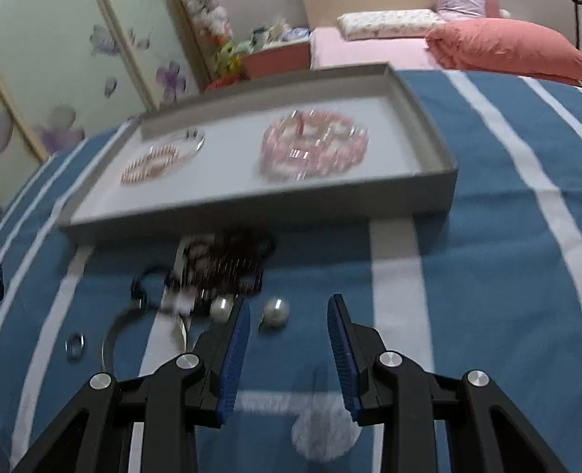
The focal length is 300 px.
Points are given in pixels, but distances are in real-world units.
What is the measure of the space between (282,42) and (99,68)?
1.155m

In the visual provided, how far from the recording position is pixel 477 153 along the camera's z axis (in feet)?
0.661

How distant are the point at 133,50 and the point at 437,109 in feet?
5.422

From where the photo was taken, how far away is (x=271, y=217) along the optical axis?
0.184m

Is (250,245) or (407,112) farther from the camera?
(407,112)

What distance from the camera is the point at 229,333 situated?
9.2 cm

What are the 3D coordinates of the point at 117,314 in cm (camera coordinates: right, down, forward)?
(-12.2, 5.5, 17.7)

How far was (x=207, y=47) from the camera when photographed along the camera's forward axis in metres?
1.801

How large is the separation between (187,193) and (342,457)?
0.228m

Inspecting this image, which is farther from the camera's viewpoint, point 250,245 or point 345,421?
point 250,245

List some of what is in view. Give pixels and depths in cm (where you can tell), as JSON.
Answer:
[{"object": "white pearl", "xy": [276, 311], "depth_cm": 14.9}, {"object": "metal bangle", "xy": [110, 338]}, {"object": "small ring", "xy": [75, 345]}, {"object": "grey tray", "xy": [261, 206], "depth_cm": 17.6}]

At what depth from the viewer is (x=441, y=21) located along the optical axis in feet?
4.119

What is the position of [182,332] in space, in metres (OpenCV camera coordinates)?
(-0.063, 0.057, 0.159)

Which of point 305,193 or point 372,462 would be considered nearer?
point 372,462

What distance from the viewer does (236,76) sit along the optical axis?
74.39 inches

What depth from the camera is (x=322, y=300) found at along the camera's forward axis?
0.510 ft

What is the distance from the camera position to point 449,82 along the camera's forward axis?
294mm

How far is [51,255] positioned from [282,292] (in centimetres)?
27.0
